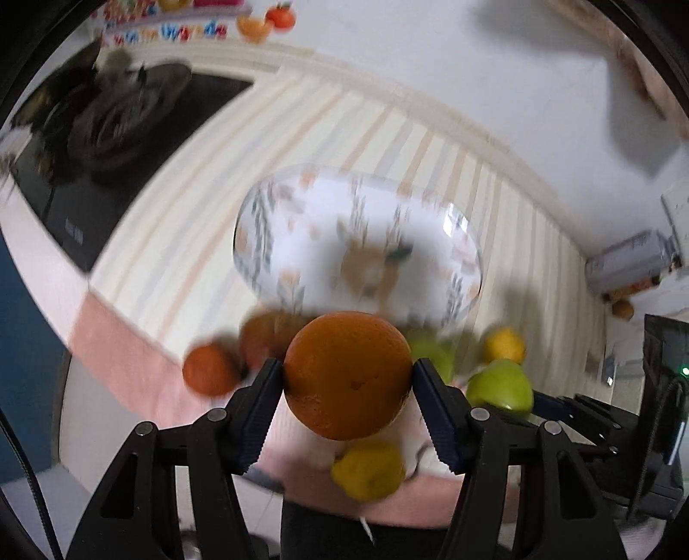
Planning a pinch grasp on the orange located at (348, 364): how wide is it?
The true width of the orange located at (348, 364) is 55 millimetres.
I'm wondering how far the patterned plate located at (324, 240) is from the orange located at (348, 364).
Going straight from the orange located at (348, 364) to the patterned plate located at (324, 240) covers 198 millimetres.
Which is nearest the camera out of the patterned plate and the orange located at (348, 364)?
Between the patterned plate and the orange located at (348, 364), the one more in the foreground is the orange.
